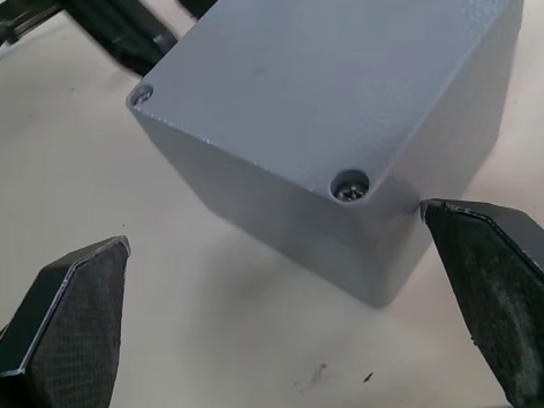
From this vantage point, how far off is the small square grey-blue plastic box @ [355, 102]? 95mm.
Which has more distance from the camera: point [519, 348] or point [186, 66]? Point [186, 66].
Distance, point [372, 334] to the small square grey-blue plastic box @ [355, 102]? 63mm.
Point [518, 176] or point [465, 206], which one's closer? Point [465, 206].
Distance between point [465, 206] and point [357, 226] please 23mm.
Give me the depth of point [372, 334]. 122mm.
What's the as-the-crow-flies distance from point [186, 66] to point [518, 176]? 101mm.
